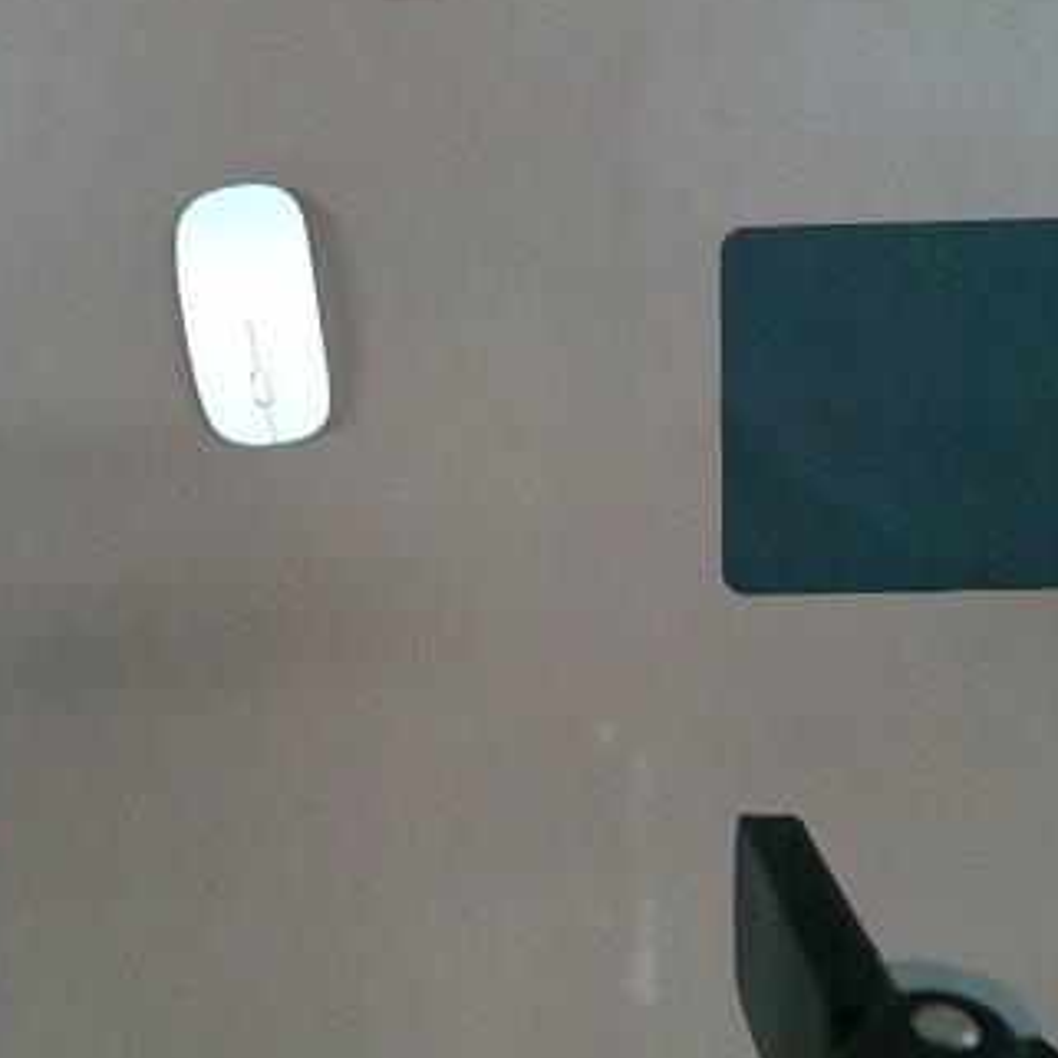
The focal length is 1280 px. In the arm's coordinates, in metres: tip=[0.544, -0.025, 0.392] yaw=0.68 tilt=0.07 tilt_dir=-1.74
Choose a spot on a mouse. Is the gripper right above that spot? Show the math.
Mouse: at (248, 281)
Spot straight below the gripper: (469, 382)
Gap right in the picture ≈ -0.093 m
Gap up in the picture ≈ 0.046 m
Picture right, in the arm's axes = (cos(yaw), sin(yaw)) = (cos(0.68), sin(0.68)) = (0.778, 0.629)
Picture up, in the arm's axes = (-sin(yaw), cos(yaw)) = (-0.629, 0.778)
Move = gap right × picture right + gap up × picture up = -0.093 × (0.778, 0.629) + 0.046 × (-0.629, 0.778) = (-0.101, -0.023) m
Goal = tip + move = (0.544, -0.025) + (-0.101, -0.023) = (0.443, -0.048) m
Distance to move = √((-0.101)² + (-0.023)²) = 0.104 m
Lined up (within 0.02 m)? 0.104 ≥ 0.02, so no
